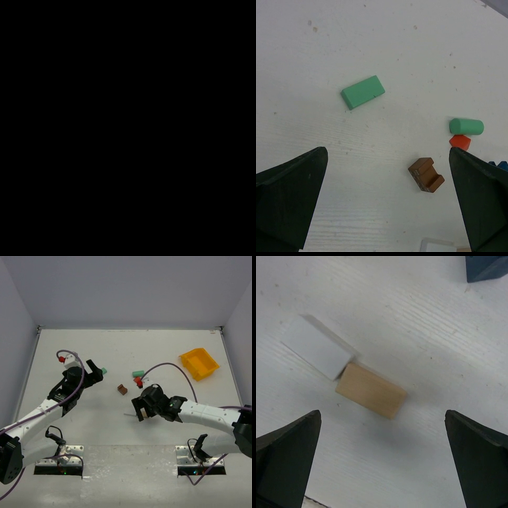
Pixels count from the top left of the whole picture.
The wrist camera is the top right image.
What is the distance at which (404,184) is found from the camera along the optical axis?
31.5cm

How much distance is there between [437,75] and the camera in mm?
380

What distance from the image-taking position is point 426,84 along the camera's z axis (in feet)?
1.20

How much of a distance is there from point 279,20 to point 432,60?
0.25 meters

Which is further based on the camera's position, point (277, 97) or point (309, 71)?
point (309, 71)

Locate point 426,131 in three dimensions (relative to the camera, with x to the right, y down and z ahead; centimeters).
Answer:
(7.7, 1.0, 34.8)

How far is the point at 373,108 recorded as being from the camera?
0.32 meters

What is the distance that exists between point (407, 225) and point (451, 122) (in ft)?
0.62

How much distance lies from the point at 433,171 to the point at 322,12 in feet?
0.96

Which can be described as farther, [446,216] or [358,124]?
[446,216]

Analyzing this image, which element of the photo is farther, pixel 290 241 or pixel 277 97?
pixel 277 97

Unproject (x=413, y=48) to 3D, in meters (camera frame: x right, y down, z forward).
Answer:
(0.058, -0.142, 0.368)

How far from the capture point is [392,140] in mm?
319

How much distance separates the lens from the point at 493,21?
48.8 centimetres

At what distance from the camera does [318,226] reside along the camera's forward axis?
25.8 cm

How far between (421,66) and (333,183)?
0.817ft

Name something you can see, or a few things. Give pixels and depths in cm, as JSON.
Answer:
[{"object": "brown notched wooden block", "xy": [426, 175], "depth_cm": 30.4}]

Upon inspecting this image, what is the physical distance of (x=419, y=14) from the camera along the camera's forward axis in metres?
0.39
